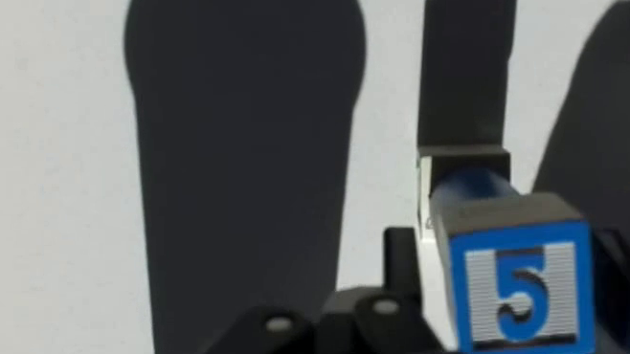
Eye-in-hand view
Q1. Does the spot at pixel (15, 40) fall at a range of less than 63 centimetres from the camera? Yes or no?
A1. yes

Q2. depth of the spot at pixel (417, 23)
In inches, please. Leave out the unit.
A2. 10.0

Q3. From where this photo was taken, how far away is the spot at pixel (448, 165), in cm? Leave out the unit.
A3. 23.2

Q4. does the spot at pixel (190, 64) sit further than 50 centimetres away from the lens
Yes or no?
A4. no

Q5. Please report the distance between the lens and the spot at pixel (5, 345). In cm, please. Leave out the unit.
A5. 28.8

